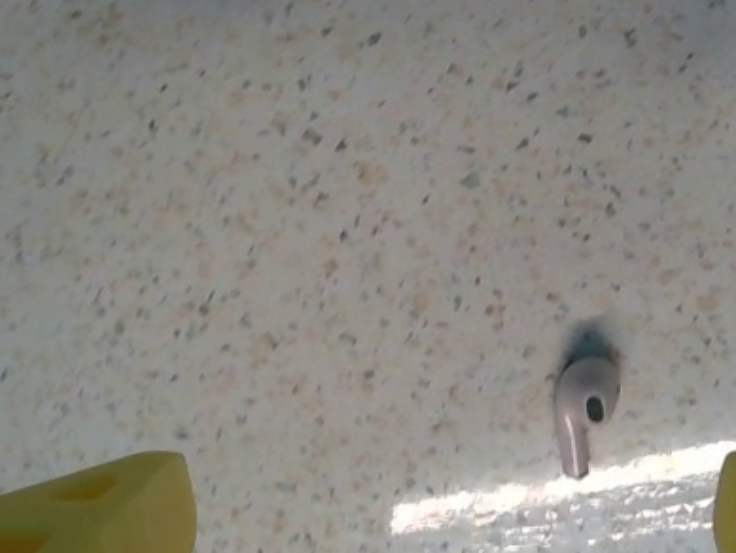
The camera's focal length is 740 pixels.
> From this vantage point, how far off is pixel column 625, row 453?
17.6cm, roughly.
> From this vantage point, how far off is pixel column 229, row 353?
20.8cm, roughly.
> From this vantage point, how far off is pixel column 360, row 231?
18.3cm, roughly.
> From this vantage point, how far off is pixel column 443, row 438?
19.3cm, roughly.
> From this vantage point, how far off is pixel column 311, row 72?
17.4cm, roughly.
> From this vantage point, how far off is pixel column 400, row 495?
20.2cm, roughly.
